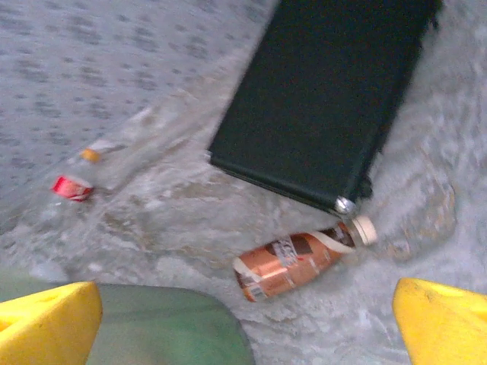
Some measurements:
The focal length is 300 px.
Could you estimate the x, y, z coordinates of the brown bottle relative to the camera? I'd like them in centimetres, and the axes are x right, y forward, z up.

(4.1, 32.3, -9.0)

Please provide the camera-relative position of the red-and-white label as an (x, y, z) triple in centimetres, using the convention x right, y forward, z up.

(-30.4, 52.9, -1.2)

